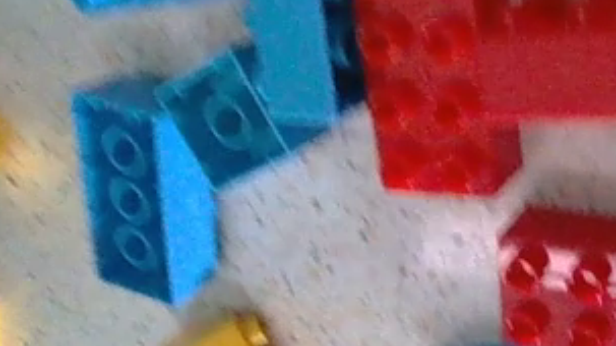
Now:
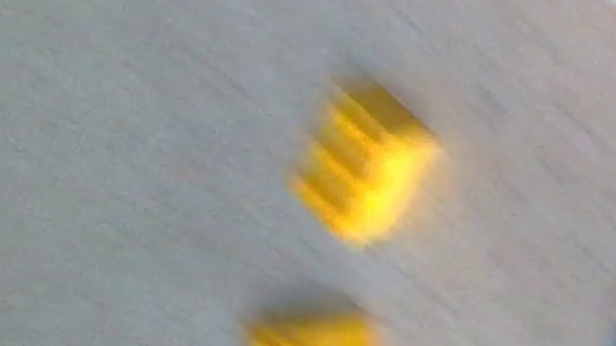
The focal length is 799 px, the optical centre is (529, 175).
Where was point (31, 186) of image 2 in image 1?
out of view
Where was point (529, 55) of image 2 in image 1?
out of view
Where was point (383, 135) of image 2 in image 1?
out of view
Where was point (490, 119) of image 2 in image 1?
out of view
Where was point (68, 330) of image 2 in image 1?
out of view
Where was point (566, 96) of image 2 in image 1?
out of view
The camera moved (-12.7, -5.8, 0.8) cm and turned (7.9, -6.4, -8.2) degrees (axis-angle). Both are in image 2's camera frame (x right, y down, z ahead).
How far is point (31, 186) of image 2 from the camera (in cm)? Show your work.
In image 1: out of view, so can't triangulate
Depth ≈ 40.9 cm
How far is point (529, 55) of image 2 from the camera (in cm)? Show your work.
In image 1: out of view, so can't triangulate
Depth ≈ 25.2 cm
